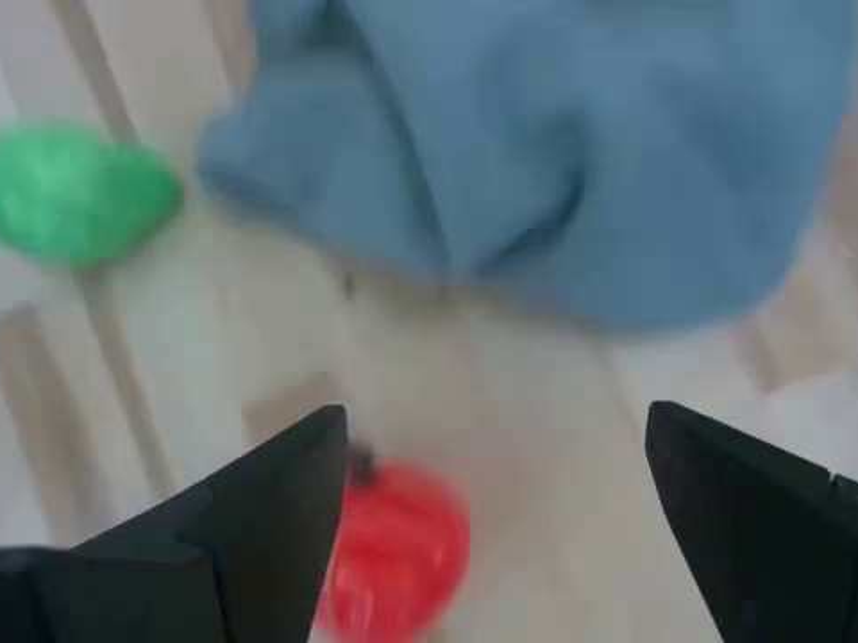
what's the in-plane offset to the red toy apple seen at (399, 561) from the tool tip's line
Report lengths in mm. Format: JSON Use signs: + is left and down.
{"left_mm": 23, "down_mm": 63}

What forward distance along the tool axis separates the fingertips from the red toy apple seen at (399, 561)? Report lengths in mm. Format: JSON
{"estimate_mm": 32}

